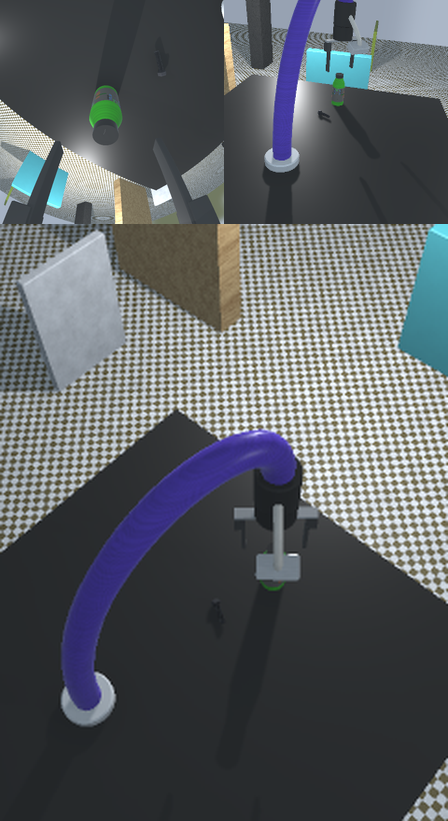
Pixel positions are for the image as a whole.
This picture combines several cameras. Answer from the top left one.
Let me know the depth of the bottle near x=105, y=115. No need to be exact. ~0.15 m.
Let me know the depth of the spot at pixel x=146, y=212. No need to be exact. ~1.33 m.
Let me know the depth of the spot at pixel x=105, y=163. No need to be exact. ~0.34 m.
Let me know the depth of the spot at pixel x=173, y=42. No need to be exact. ~0.20 m.
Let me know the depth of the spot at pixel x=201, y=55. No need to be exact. ~0.21 m.
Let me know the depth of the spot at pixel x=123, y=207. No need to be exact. ~1.18 m.
